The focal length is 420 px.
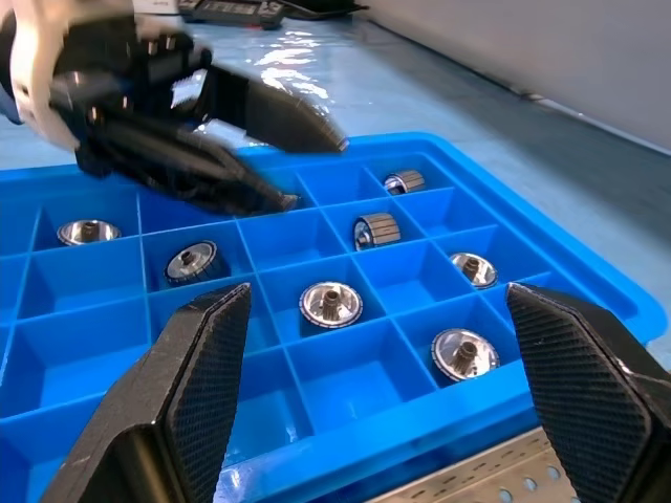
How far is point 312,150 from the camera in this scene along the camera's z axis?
0.181 metres

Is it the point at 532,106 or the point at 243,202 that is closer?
the point at 243,202

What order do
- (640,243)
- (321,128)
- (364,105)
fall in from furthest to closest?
1. (364,105)
2. (640,243)
3. (321,128)

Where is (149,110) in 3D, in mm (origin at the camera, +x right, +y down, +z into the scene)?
(-73, -57, 166)

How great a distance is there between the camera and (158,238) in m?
0.233

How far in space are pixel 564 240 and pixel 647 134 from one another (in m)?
0.392

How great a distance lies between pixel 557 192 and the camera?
1.311 feet

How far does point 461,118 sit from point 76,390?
51.4cm

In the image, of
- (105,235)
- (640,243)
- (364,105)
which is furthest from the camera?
(364,105)

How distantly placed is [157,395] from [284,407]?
14.2cm

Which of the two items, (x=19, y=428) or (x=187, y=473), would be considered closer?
(x=187, y=473)

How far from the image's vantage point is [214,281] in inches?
8.39

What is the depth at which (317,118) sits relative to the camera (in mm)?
175

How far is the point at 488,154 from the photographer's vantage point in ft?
1.497

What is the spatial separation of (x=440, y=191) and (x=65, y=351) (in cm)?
24.8

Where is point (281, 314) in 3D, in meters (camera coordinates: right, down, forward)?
(-0.027, 0.036, 0.233)

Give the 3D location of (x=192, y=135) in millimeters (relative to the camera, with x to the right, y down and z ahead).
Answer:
(-44, -37, 132)

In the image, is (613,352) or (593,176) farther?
(593,176)

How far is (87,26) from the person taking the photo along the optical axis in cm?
14.8

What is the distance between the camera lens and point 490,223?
0.903 feet

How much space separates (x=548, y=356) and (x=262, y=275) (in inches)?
6.26

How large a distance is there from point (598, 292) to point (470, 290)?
2.58 inches

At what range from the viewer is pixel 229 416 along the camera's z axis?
83mm
